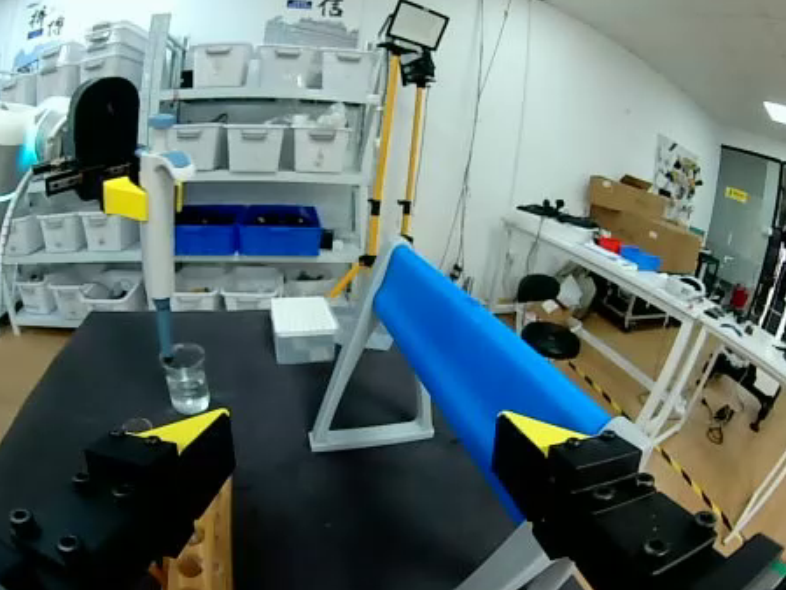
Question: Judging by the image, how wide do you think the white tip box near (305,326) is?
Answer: 109 millimetres, roughly.

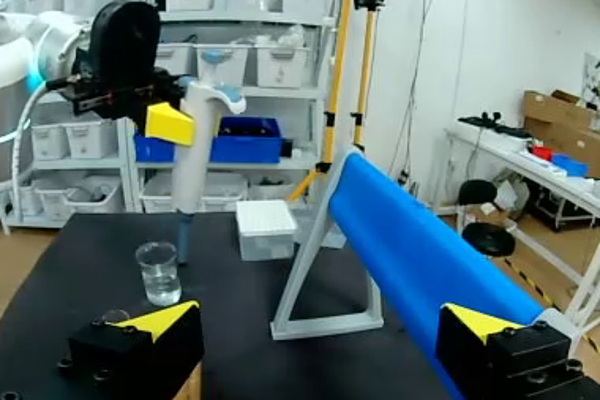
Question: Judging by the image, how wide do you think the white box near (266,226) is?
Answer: 109 millimetres, roughly.

